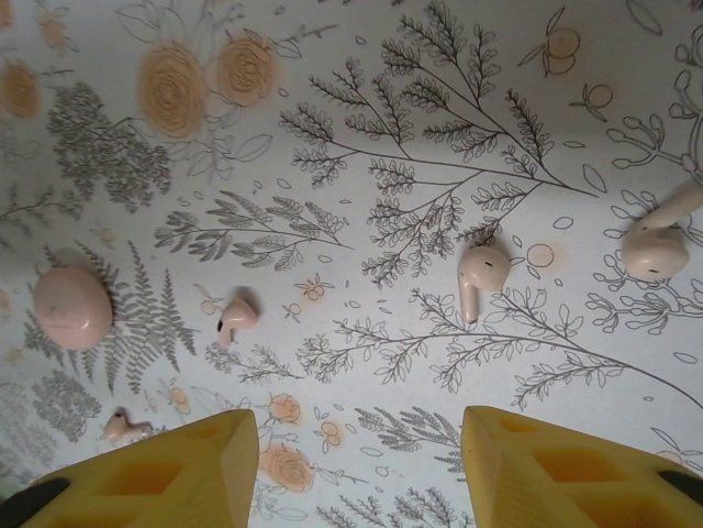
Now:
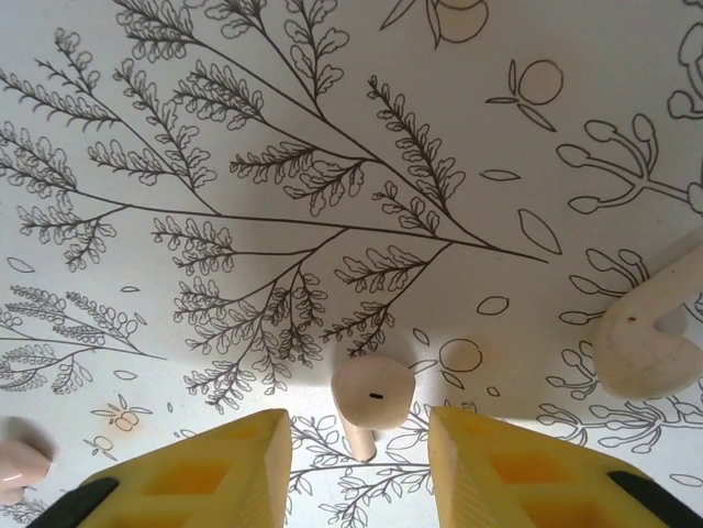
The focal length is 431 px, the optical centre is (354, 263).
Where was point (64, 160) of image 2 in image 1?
[330, 124]
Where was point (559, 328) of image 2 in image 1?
[603, 240]
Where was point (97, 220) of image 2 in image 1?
[338, 158]
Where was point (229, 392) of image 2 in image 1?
[388, 274]
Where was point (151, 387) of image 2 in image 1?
[339, 268]
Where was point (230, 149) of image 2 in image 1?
[425, 122]
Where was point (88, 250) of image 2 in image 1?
[327, 176]
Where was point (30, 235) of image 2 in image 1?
[295, 166]
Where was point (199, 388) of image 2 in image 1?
[370, 271]
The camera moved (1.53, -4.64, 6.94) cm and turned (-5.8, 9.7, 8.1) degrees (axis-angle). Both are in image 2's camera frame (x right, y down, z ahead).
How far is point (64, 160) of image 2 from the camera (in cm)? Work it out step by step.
Match in image 1: (330, 124)
Lens distortion: small
With the camera's turn undone = (330, 124) rotated by (5.8, -9.7, -8.1) degrees = (229, 80)
Disparity in x = 229 − 64 = 165 px
Pixels from centre = 229 − 354 = -125 px
Depth = (focal length × move right − pixels from centre × move ahead) ÷ disparity = (431 × 1.53 − (-125) × 6.94) ÷ 165 = (659.43 − (-867.5)) ÷ 165 = 1526.93 ÷ 165 = 9.3 cm
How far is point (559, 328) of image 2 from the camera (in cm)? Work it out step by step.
Match in image 1: (603, 240)
Lens distortion: small
With the camera's turn undone = (603, 240) rotated by (5.8, -9.7, -8.1) degrees = (508, 171)
Disparity in y = 171 − 328 = -157 px
Pixels from centre = 171 − 263 = -92 px
Depth = (focal length × move down − pixels from centre × move ahead) ÷ disparity = (431 × (-4.64) − (-92) × 6.94) ÷ (-157) = (-1999.84 − (-638.48)) ÷ (-157) = -1361.36 ÷ (-157) = 8.7 cm
